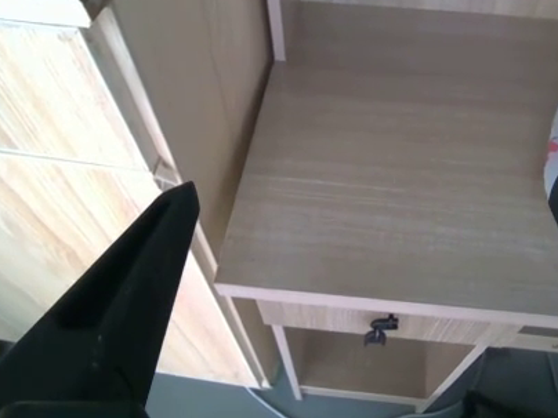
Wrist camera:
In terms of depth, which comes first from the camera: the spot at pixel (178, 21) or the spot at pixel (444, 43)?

spot at pixel (178, 21)

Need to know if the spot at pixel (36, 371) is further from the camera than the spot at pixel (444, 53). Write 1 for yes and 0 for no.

0

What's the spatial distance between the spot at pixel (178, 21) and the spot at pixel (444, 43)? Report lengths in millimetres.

397

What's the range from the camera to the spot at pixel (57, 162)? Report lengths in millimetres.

385

